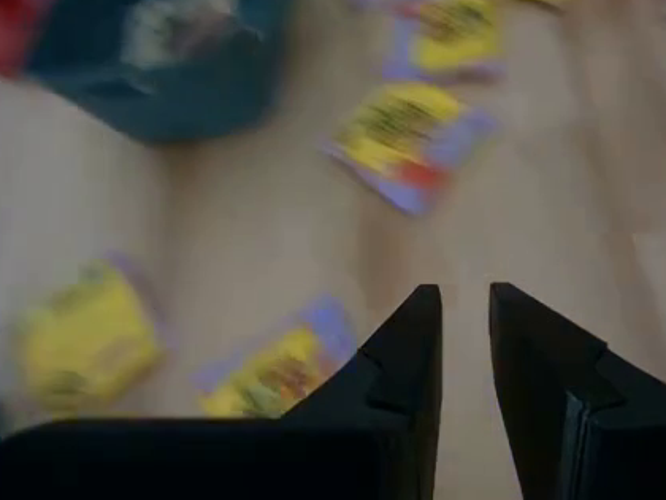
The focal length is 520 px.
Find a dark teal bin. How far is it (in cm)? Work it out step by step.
Position in the image: (197, 97)
Opposite edges: (40, 35), (284, 35)
Apparent size = 284 - 40 = 244 px
Real size ≈ 14.9 cm
Distance = focal length × real size / apparent size = 520 × 14.9 / 244 = 31.8 cm
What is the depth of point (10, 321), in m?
0.309
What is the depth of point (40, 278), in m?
0.320
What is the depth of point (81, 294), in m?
0.294
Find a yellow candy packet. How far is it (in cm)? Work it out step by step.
Position in the image: (88, 340)
Opposite edges: (19, 364), (146, 313)
Apparent size = √((146 - 19)² + (364 - 313)²) = 137 px
Real size ≈ 7.2 cm
Distance = focal length × real size / apparent size = 520 × 7.2 / 137 = 27.3 cm
